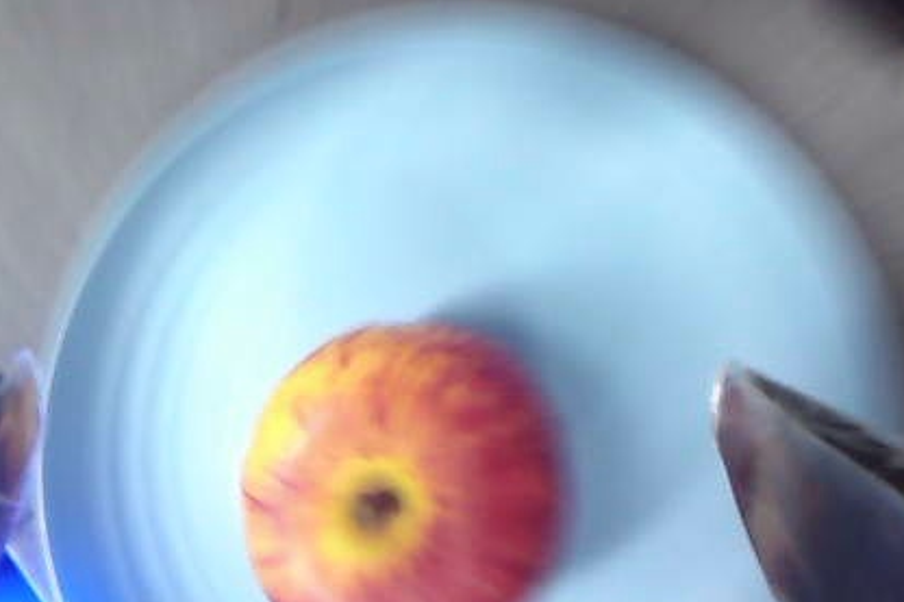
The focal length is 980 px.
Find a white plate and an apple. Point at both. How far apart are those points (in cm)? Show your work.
White plate: pixel (509, 170), depth ~ 25.0 cm
Apple: pixel (403, 485), depth ~ 17.8 cm
Gap in the image plane ~ 6.6 cm
Depth gap = 25.0 - 17.8 = 7.2 cm
Distance = sqrt(gap in the image plane**2 + depth gap**2) = sqrt(6.6**2 + 7.2**2) = 9.8 cm
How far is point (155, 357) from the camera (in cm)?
25.4
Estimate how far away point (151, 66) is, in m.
0.277
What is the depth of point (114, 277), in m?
0.253
